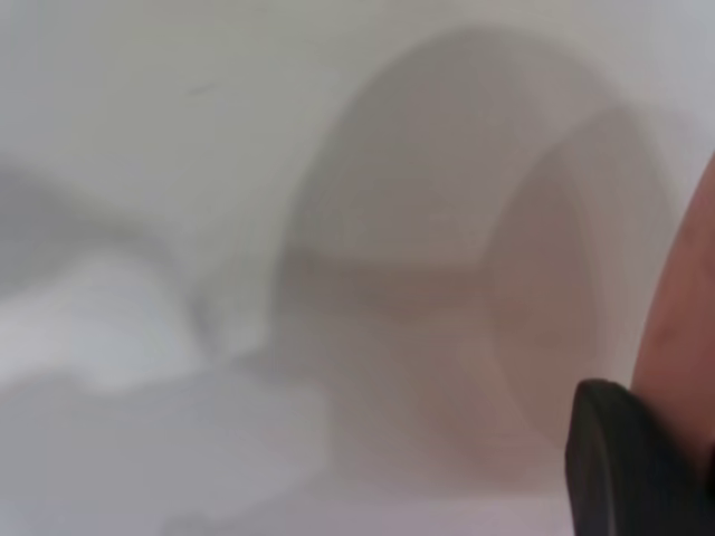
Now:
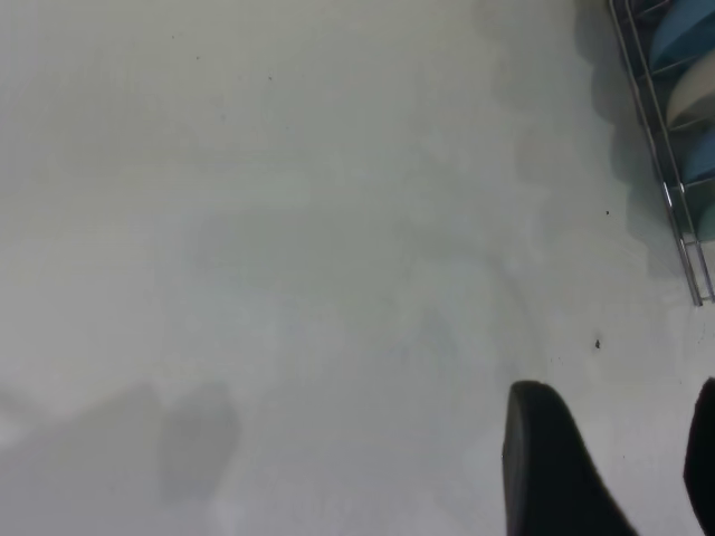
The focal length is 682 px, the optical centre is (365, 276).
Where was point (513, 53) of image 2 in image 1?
out of view
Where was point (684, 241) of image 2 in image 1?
out of view
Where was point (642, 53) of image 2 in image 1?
out of view
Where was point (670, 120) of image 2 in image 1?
out of view
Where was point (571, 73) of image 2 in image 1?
out of view
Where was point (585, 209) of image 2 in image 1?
out of view
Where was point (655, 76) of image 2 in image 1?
out of view
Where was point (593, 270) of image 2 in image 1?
out of view
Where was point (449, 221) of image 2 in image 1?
out of view
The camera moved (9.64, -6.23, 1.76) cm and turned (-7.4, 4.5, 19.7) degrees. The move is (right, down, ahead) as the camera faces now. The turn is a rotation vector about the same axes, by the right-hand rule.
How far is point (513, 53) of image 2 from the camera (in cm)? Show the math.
Match in image 1: out of view, so can't triangulate
Depth ≈ 36.6 cm
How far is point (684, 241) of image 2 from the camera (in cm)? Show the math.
Match in image 1: out of view, so can't triangulate
Depth ≈ 44.5 cm
